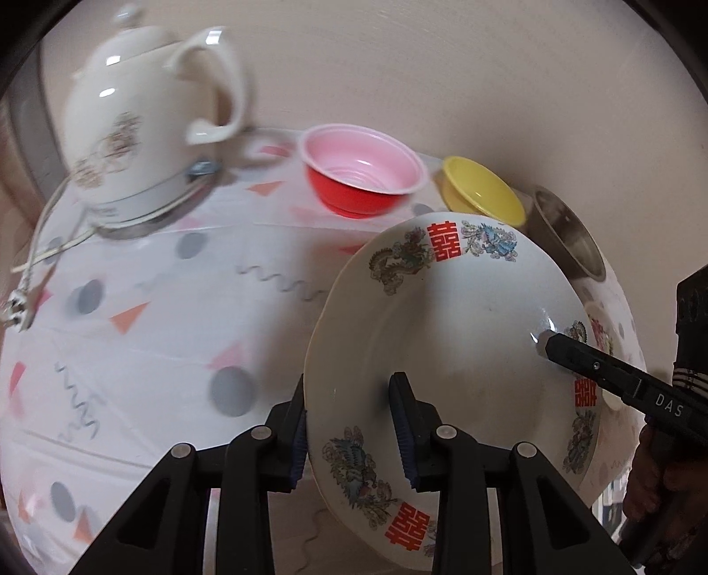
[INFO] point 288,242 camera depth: 206 mm
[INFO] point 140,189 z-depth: 144 mm
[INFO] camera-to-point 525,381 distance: 139 mm
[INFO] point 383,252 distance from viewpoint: 119 mm
